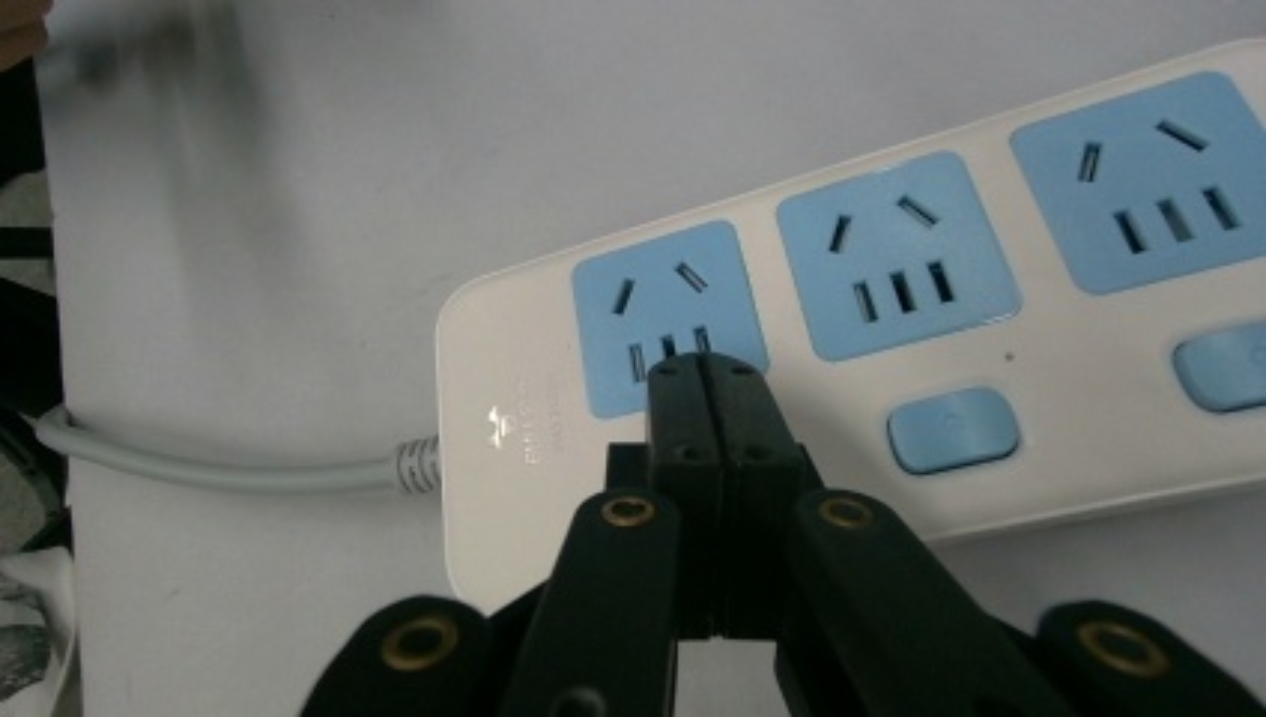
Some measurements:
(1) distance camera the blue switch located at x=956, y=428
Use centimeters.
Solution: about 10.2cm
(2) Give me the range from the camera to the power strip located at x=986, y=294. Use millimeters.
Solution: about 108mm
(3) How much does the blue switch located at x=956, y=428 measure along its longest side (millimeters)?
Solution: about 18mm
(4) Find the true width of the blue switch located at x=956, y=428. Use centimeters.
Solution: about 1.1cm
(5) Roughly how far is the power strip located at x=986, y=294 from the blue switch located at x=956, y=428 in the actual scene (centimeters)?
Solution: about 2.4cm
